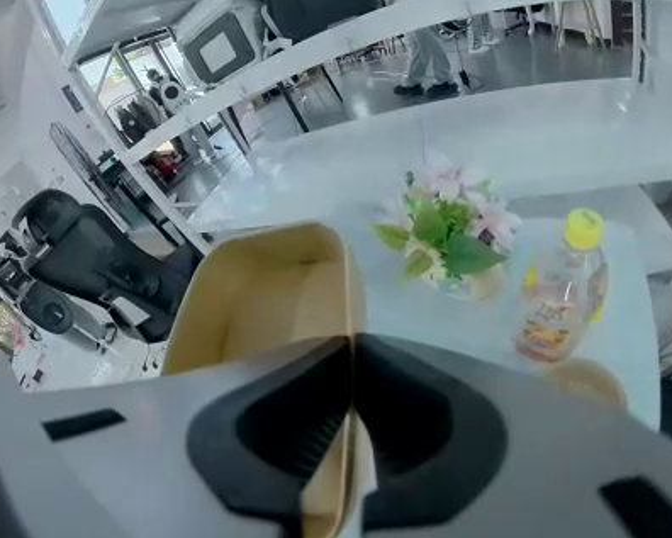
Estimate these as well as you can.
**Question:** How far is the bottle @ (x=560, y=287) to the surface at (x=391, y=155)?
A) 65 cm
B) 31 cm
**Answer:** A

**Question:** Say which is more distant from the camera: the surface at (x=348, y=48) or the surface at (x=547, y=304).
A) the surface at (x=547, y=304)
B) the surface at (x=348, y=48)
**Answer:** B

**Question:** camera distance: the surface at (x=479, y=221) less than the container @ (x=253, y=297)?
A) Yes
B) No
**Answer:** B

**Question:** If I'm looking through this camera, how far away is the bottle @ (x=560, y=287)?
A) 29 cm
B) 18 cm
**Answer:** B

